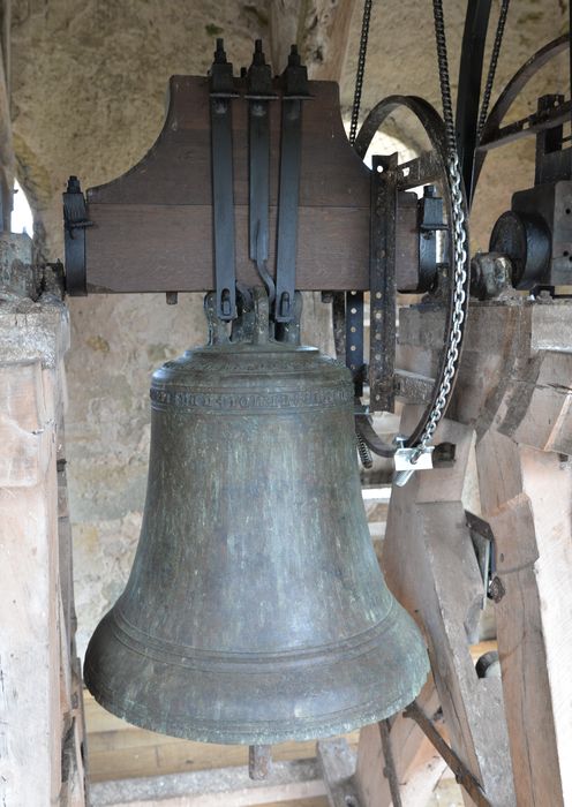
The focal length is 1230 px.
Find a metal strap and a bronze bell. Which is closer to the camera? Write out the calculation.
Metal strap: at (224, 185), depth ≈ 300.2 cm
Bronze bell: at (255, 558), depth ≈ 269.0 cm
Comparison: 269.0 < 300.2
Closer: bronze bell
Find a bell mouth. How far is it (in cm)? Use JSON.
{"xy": [257, 685], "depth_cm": 258.7}
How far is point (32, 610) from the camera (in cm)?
252.3
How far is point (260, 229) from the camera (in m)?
3.019
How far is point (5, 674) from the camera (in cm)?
253.4
